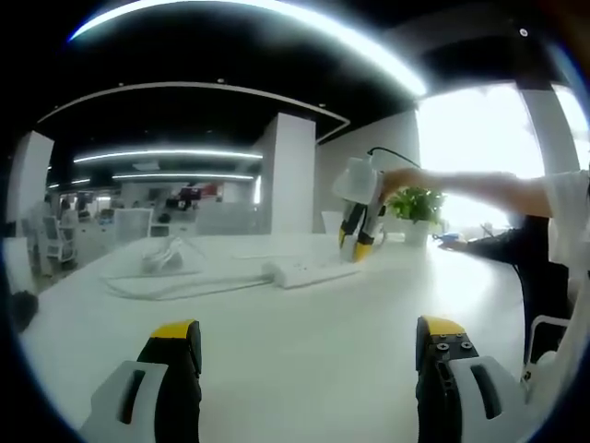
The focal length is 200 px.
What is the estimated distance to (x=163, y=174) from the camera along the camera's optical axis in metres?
3.448

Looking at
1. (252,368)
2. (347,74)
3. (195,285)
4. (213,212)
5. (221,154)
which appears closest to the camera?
(252,368)

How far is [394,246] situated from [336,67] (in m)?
2.241

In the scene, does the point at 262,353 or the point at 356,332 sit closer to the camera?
the point at 262,353

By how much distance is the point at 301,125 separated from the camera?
3039 millimetres

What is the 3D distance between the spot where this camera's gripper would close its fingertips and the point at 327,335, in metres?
0.085

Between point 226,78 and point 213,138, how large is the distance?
1898 millimetres

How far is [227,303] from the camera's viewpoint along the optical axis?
23.4 centimetres

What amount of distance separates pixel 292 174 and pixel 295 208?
54.4 centimetres

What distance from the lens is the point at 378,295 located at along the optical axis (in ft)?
0.907

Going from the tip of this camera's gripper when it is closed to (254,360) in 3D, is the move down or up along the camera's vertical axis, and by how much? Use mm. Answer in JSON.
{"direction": "down", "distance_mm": 60}

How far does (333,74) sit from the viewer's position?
6.055ft

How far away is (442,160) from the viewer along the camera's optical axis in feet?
5.649

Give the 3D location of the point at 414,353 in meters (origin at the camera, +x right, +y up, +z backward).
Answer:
(0.107, -0.117, -0.137)

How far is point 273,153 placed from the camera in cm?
297.6

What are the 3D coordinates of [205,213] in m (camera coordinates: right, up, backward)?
(-0.642, 0.110, -1.171)

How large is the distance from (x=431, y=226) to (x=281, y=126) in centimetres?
283.3

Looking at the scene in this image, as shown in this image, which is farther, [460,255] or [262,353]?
[460,255]

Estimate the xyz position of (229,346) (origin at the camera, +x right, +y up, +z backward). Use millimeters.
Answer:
(-68, -108, -149)

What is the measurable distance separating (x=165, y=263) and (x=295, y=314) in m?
0.296

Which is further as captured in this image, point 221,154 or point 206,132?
point 221,154

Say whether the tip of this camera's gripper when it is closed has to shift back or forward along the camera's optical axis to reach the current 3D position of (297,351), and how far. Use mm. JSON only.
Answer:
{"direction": "forward", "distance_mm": 30}

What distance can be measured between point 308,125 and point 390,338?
352.1cm

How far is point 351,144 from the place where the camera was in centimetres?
296.2

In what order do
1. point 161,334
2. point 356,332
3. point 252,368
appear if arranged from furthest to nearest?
point 356,332
point 252,368
point 161,334

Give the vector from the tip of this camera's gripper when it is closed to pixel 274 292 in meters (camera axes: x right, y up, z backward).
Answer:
(-0.040, -0.043, -0.160)

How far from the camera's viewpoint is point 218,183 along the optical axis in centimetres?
405.5
